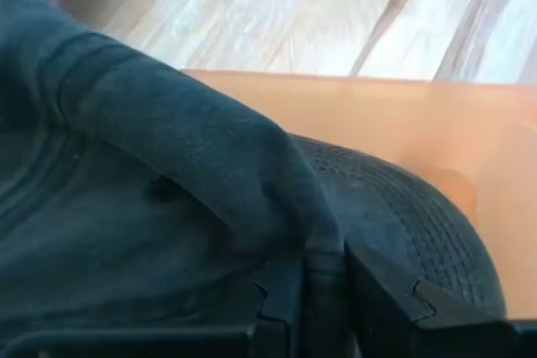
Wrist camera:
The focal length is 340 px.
how far in front of the tool tip is the orange bin at 535,207, along the approach
Say it as you would aloud. -> Seven centimetres.
how far in front of the tool tip is the dark hat at 142,197, along the approach
Say it as you would aloud. -> One centimetre.
Does reaching the orange bin at 535,207 mean moving the hand left or right? -> Right.
The gripper must shift which way to line up with the dark hat at 142,197, left or right? -> Left.
